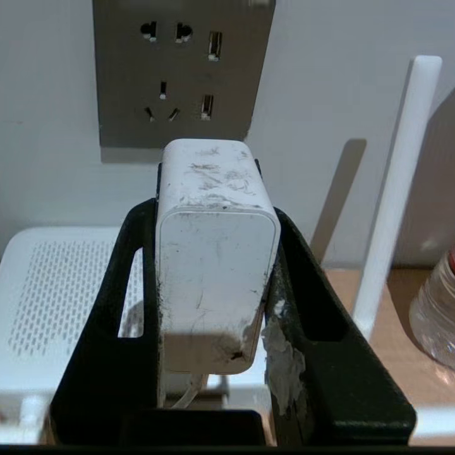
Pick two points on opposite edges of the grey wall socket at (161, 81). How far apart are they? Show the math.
Actual size ≈ 8.5 cm
Opposite edges: (95, 81), (260, 81)
Apparent size = 260 - 95 = 165 px
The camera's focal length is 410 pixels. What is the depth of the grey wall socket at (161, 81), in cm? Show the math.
Distance from the camera = focal length · actual size / apparent size = 410 · 8.5 / 165 = 21.1 cm
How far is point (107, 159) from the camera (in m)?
0.247
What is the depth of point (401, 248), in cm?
30.7
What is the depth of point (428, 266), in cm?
32.1
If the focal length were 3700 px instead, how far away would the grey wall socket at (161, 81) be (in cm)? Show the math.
Distance from the camera = focal length · actual size / apparent size = 3700 · 8.5 / 165 = 190.6 cm
